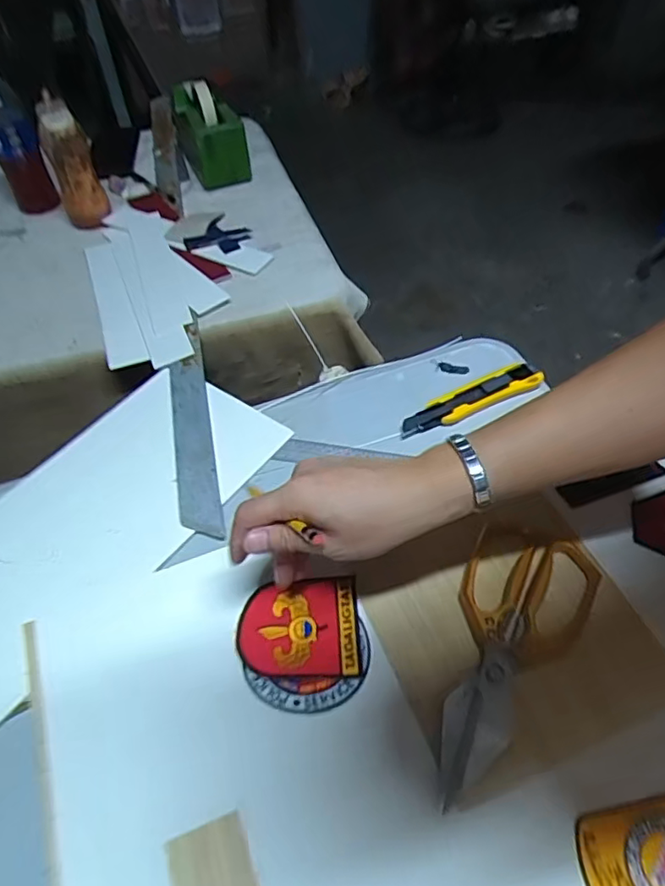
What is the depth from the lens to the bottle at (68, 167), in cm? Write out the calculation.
Edge pixels: (45, 88), (95, 228)
True span across the view ≈ 20.5 cm
Span in pixels = √((95 − 45)² + (228 − 88)²) = 149 px
Focal length ≈ 590 px
Depth = focal length × true span ÷ span in pixels = 590 × 20.5 ÷ 149 = 81.2 cm
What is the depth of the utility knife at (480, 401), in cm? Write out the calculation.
Edge pixels: (401, 431), (540, 370)
True span across the view ≈ 15.7 cm
Span in pixels = √((540 − 401)² + (431 − 370)²) = 152 px
Depth = focal length × true span ÷ span in pixels = 590 × 15.7 ÷ 152 = 60.9 cm
